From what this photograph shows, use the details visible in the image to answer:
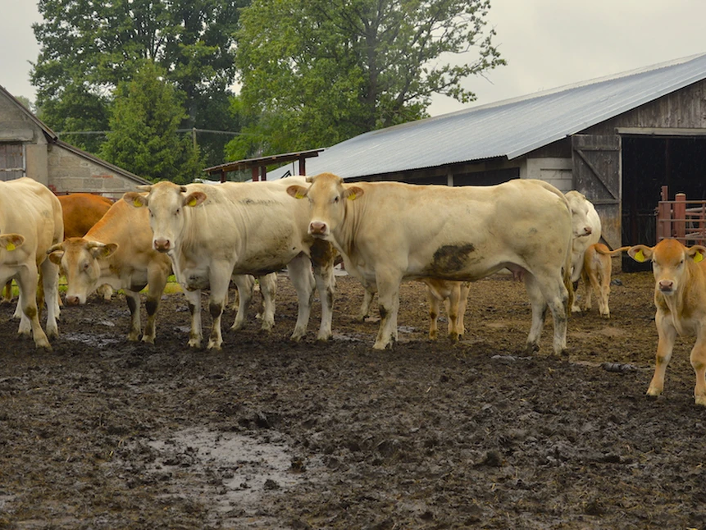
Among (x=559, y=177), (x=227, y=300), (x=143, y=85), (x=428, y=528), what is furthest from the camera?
(x=143, y=85)

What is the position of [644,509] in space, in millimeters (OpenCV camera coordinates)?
(1457, 1218, 4591)

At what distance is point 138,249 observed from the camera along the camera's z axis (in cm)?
997

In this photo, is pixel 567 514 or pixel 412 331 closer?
pixel 567 514

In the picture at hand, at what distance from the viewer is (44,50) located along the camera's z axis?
53045mm

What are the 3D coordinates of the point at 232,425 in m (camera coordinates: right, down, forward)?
(-0.85, 1.13, 6.45)

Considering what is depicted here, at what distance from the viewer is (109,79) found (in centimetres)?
5069

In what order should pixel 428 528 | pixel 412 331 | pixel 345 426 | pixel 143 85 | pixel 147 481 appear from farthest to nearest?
pixel 143 85
pixel 412 331
pixel 345 426
pixel 147 481
pixel 428 528

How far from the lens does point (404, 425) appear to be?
244 inches

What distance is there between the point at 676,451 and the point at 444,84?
119ft

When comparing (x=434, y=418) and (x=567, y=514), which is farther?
(x=434, y=418)

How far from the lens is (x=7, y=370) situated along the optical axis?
27.6ft

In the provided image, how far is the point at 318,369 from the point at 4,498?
12.5ft

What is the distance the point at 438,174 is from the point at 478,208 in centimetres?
1244

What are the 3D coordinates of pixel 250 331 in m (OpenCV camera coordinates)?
(-1.25, 0.80, 11.13)

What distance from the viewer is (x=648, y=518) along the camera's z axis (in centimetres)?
446

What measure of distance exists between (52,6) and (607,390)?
51.6 m

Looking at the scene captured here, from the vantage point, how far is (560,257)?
9.18 meters

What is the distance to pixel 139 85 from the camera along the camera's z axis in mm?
39240

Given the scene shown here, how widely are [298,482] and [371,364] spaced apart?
333cm

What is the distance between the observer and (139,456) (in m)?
5.66

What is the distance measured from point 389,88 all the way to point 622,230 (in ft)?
64.0

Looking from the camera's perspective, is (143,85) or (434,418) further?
(143,85)
